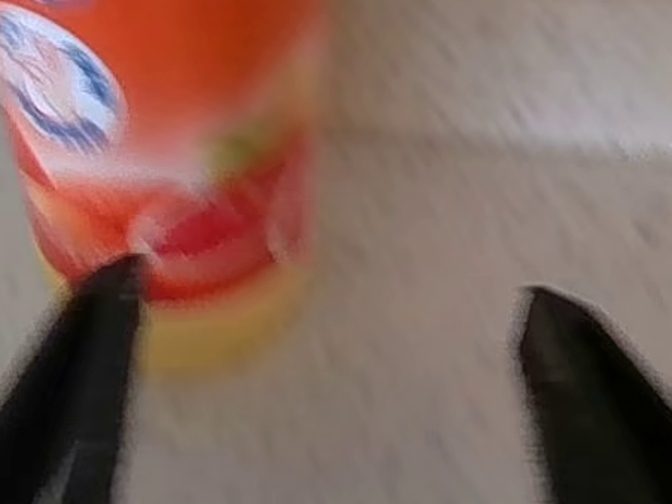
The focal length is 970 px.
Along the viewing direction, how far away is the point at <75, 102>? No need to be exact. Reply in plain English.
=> It's about 144 millimetres away.
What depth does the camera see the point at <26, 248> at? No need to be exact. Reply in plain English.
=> The depth is 207 millimetres.
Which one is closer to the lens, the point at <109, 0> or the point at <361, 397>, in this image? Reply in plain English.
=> Going with the point at <109, 0>.
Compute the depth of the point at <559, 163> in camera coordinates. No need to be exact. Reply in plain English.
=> Its depth is about 224 millimetres.
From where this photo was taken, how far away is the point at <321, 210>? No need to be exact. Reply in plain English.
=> Roughly 214 millimetres.
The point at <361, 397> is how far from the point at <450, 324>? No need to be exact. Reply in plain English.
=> Somewhere around 25 millimetres.
